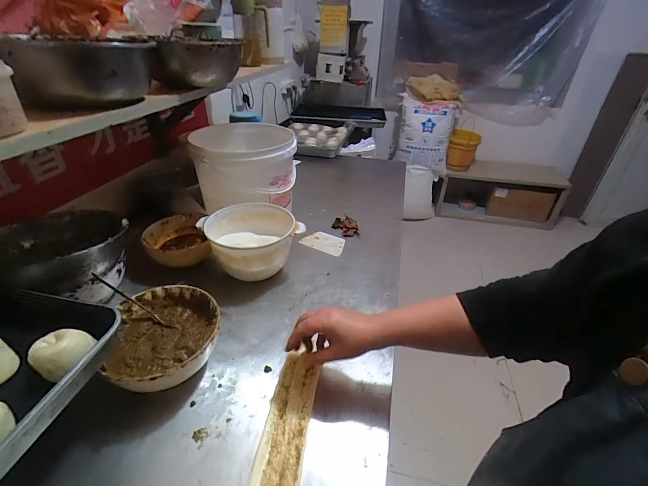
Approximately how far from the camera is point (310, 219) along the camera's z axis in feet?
3.10

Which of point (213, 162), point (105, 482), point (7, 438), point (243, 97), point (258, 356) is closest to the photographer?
point (7, 438)

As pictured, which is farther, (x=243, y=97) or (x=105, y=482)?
(x=243, y=97)

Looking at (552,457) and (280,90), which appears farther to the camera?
(280,90)

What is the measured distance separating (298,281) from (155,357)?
308 millimetres

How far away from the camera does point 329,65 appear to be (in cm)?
229.9

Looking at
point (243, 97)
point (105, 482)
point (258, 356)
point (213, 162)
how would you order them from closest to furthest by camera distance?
1. point (105, 482)
2. point (258, 356)
3. point (213, 162)
4. point (243, 97)

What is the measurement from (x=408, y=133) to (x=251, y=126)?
1938 millimetres

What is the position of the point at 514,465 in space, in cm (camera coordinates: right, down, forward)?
(14.5, 16.9, 24.4)

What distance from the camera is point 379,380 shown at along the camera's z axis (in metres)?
0.53

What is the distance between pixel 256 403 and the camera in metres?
0.47

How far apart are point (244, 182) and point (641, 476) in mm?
739

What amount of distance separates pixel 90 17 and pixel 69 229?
1.410ft

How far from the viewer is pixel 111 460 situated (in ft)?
1.28

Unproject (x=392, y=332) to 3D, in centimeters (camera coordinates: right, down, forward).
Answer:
(9.6, 12.5, 44.8)

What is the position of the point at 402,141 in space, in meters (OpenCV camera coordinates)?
(0.633, -0.814, 2.581)

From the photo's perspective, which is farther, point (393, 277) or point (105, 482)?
point (393, 277)

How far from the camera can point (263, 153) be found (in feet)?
2.41

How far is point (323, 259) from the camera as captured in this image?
0.79 metres

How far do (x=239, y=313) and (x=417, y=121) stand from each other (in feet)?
8.01

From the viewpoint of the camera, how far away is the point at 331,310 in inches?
18.37

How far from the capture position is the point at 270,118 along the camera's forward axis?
80.77 inches

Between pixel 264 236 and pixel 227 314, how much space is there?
0.20 m
